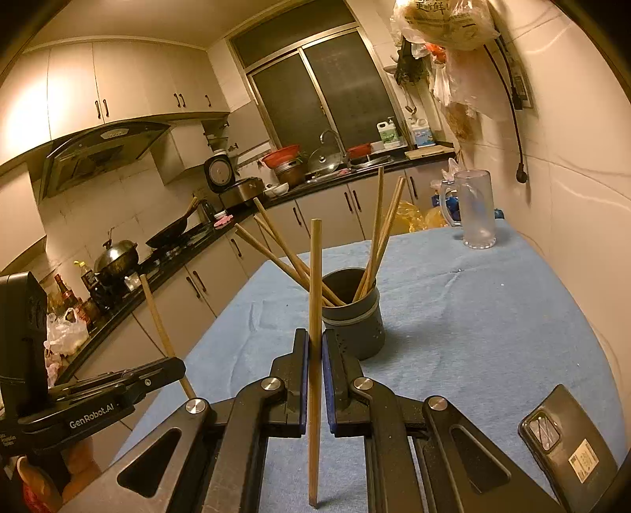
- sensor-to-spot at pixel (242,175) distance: 2134 millimeters.
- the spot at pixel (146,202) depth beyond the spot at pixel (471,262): 1014 millimeters.
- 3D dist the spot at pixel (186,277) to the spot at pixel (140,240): 625 millimeters.
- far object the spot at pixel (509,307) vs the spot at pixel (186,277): The spot at pixel (186,277).
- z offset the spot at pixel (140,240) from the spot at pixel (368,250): 764 millimeters.
